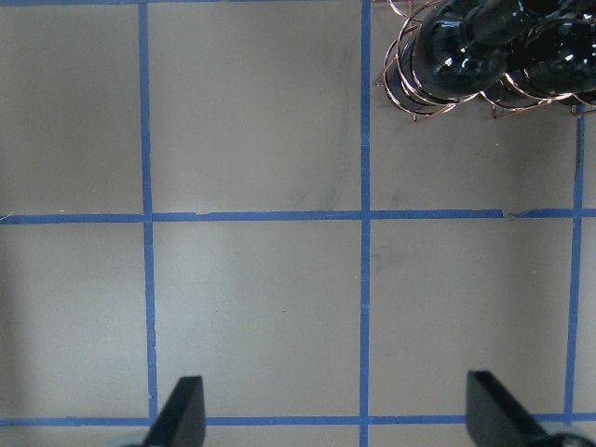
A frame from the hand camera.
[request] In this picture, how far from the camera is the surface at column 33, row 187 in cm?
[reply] roughly 48.0 centimetres
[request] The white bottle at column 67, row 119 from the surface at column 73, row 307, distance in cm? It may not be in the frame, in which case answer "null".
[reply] null
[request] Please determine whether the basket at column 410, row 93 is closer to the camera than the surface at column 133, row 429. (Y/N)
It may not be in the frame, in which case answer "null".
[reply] Y
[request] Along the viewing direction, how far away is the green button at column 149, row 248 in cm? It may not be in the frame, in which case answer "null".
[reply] null
